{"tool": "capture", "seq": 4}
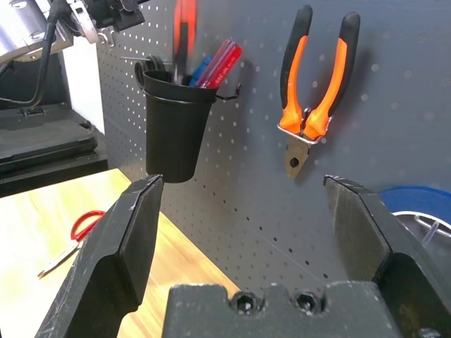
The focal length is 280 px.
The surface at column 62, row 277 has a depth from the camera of 42.2 centimeters.
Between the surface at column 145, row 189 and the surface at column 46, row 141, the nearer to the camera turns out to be the surface at column 145, row 189.
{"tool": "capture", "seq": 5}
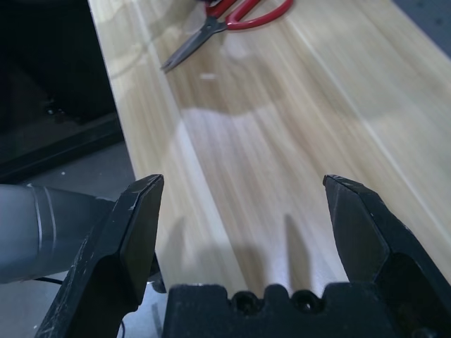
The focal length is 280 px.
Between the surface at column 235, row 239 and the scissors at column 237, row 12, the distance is 22.7 centimeters.
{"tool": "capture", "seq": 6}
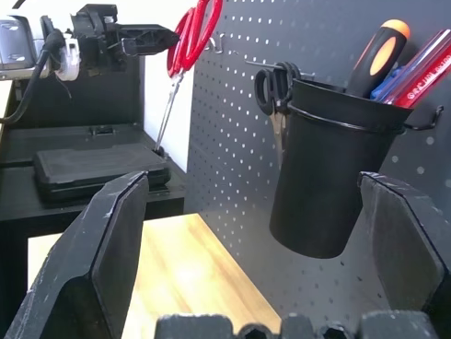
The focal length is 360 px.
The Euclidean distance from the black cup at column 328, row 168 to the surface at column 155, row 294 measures 33.5 centimeters.
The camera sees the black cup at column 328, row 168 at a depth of 24.1 centimeters.
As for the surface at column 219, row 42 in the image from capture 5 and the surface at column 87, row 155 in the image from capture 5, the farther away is the surface at column 87, row 155 in the image from capture 5.
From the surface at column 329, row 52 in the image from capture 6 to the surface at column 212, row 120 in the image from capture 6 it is 28.6 centimeters.
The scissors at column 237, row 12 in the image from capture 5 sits 28.3 centimeters from the camera.
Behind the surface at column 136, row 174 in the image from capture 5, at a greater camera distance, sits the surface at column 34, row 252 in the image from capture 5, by 4.1 centimeters.
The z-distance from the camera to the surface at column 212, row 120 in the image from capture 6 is 61.4 centimeters.
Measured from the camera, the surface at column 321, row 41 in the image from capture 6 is 36.8 centimeters away.
